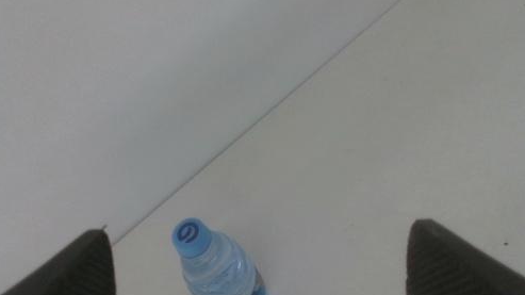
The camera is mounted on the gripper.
In this camera frame, is the bottle above or below where the gripper is pointing, i.e. should it move up or down? down
Please say if the bottle is on the left or right of the tool. left
How far does the hand have to reach forward to get level with the bottle, in metres? Digits only. 0.258
